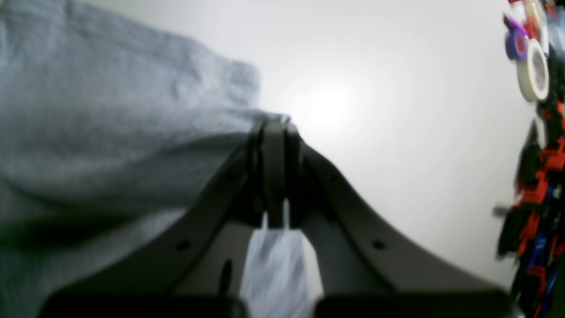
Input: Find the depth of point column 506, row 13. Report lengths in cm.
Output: approximately 43 centimeters
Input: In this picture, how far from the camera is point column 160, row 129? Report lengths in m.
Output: approximately 0.15 meters
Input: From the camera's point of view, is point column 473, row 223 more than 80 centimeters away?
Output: no
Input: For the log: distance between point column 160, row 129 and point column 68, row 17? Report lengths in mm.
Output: approximately 86 millimeters
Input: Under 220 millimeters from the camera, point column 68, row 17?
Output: yes
